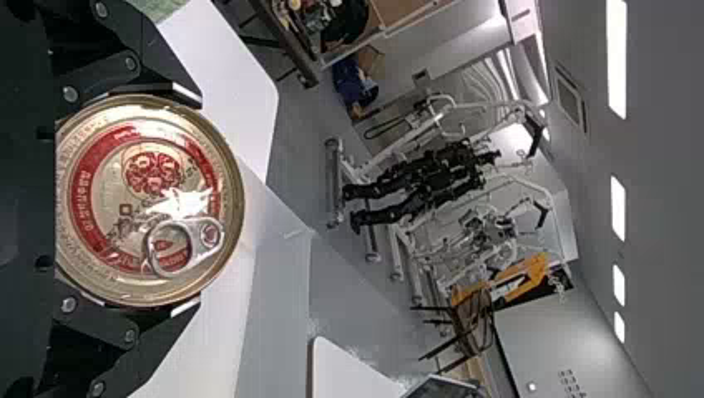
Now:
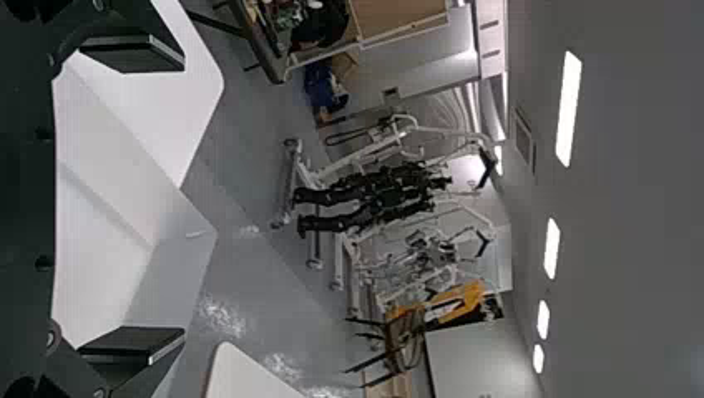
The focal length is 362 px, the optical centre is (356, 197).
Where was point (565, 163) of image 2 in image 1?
[621, 115]
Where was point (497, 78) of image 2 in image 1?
[530, 39]
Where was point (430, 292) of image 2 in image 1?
[493, 271]
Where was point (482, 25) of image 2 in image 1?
out of view
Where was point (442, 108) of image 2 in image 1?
[475, 82]
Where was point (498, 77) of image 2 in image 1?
[532, 37]
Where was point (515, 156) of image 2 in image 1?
[562, 118]
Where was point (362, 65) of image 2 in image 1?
[388, 53]
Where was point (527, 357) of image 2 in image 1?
[607, 326]
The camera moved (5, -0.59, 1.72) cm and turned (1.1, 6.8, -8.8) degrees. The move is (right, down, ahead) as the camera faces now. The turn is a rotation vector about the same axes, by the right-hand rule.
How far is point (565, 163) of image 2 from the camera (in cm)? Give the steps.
Same point in image 1: (621, 115)
Lens distortion: small
Without the rotation = (621, 115) rotated by (-1.1, -6.8, 8.8) degrees = (567, 163)
Disparity in x = 567 − 565 = 2 px, too small to triangulate
Estimated depth ≈ 379.1 cm
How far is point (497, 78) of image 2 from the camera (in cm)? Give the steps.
Same point in image 1: (530, 39)
Lens distortion: small
Without the rotation = (530, 39) rotated by (-1.1, -6.8, 8.8) degrees = (499, 78)
Disparity in x = 499 − 497 = 2 px, too small to triangulate
Estimated depth ≈ 490.1 cm
